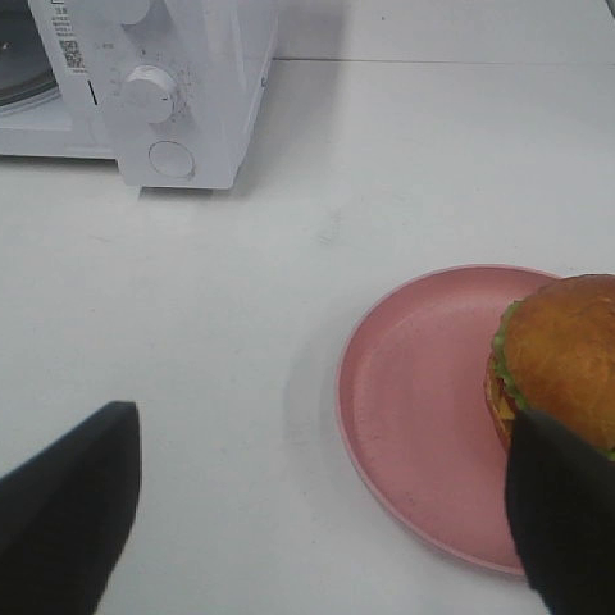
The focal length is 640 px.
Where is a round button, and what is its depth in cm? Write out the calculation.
Position in the image: (172, 160)
Opposite edges: (150, 159), (192, 159)
Size in the image = 192 - 150 = 42 px
True size ~ 3.4 cm
Depth = focal length * true size / size in the image = 640 * 3.4 / 42 = 51.8 cm
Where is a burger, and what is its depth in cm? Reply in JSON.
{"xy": [596, 351], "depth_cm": 29.4}
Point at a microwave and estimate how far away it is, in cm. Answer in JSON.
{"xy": [146, 83], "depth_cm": 44.6}
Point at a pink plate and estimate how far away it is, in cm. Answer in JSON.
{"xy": [423, 445], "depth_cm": 36.7}
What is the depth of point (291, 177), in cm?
55.5
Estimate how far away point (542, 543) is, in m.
0.106
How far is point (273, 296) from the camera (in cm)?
45.9
